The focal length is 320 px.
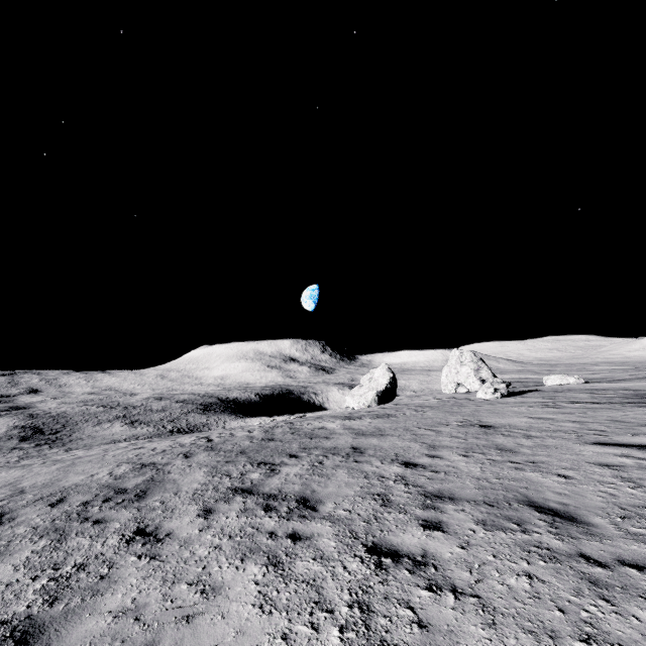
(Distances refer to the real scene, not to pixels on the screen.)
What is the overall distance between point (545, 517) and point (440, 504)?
152cm

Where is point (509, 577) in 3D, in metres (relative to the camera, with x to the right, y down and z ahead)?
(2.06, 2.82, 3.58)

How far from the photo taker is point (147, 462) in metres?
10.9

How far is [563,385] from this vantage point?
3281 cm

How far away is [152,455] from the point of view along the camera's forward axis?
12422 mm

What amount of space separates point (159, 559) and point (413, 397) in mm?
63774

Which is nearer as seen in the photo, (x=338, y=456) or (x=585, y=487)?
(x=585, y=487)

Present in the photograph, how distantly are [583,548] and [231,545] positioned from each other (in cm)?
472

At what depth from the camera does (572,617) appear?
3004 mm

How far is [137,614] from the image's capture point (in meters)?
3.59

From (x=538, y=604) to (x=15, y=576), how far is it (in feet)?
21.7

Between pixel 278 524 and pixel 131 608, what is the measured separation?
224 cm

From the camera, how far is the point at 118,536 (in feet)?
18.0

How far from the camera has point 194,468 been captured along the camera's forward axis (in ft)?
31.3

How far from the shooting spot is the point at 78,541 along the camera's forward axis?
214 inches

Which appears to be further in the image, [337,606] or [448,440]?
[448,440]

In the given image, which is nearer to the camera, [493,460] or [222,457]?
[493,460]

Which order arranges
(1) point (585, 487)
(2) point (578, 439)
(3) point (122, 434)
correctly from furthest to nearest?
(3) point (122, 434)
(2) point (578, 439)
(1) point (585, 487)

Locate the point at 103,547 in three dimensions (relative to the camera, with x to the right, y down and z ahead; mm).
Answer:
(-3505, 3585, 5156)

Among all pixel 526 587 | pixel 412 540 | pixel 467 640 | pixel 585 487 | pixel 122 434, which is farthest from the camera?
pixel 122 434

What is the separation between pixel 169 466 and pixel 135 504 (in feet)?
10.6

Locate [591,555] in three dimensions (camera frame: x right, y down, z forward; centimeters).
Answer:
(320, 277, 384)

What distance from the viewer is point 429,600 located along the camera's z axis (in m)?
3.36
